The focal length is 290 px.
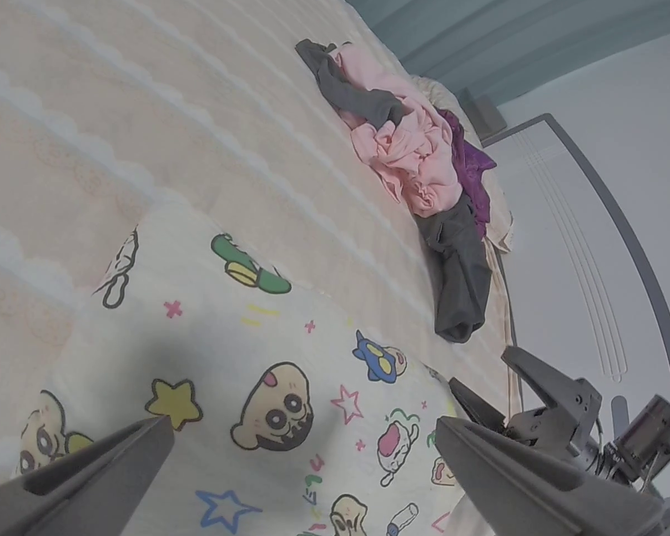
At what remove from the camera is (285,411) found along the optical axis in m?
0.127

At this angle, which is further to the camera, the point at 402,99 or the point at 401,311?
the point at 402,99

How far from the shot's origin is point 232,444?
10.2cm

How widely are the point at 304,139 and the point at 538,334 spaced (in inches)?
31.38

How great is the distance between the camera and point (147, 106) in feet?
0.521

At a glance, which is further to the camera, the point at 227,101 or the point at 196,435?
the point at 227,101

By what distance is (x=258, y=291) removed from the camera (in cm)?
13.9

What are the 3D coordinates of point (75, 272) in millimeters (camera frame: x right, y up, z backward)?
(-122, -1, -104)

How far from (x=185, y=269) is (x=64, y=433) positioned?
0.081 m

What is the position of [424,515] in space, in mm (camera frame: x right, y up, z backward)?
(75, -190, -175)

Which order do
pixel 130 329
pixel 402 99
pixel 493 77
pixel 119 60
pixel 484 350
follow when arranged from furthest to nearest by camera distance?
pixel 493 77 > pixel 484 350 > pixel 402 99 > pixel 119 60 > pixel 130 329

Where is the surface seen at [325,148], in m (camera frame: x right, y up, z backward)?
(-0.009, 0.133, -0.310)

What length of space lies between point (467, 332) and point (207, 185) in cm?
37.4

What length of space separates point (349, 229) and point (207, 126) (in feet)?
0.538

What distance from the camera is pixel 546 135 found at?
40.32 inches

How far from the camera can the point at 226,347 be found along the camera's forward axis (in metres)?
0.117

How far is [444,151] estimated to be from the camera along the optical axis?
41.1 centimetres

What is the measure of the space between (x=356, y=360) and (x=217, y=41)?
324 millimetres

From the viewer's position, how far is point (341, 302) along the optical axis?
9.70 inches

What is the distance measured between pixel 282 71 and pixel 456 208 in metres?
0.314

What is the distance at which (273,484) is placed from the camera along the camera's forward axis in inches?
4.23

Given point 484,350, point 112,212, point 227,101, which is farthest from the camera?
point 484,350

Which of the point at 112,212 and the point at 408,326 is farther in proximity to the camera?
the point at 408,326
